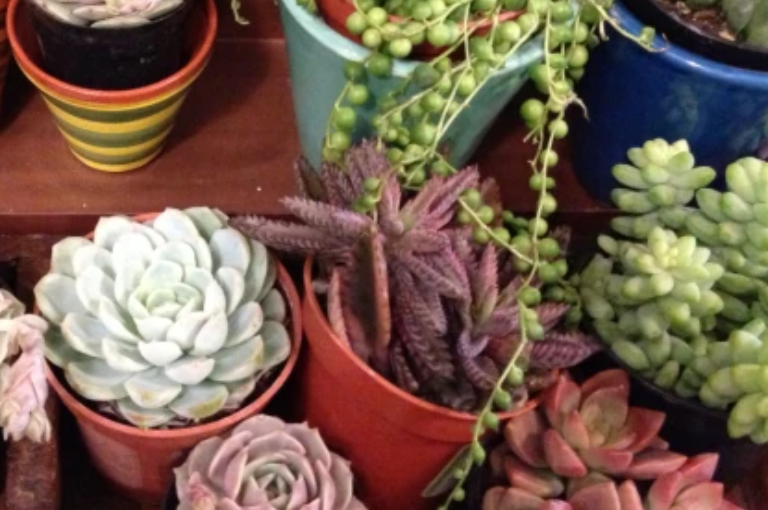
**Question:** The terracotta pot at (376,425) width?
(1) 0.19 m
(2) 0.06 m
(3) 0.10 m
**Answer:** (3)

**Question:** Please determine how far apart the terracotta pot at (376,425) and the striped ceramic planter at (115,109) are.
(1) 0.09 m
(2) 0.17 m
**Answer:** (2)

**Question:** Estimate the camera's range to the terracotta pot at (376,425).
(1) 1.06 m
(2) 0.55 m
(3) 2.04 m
**Answer:** (2)

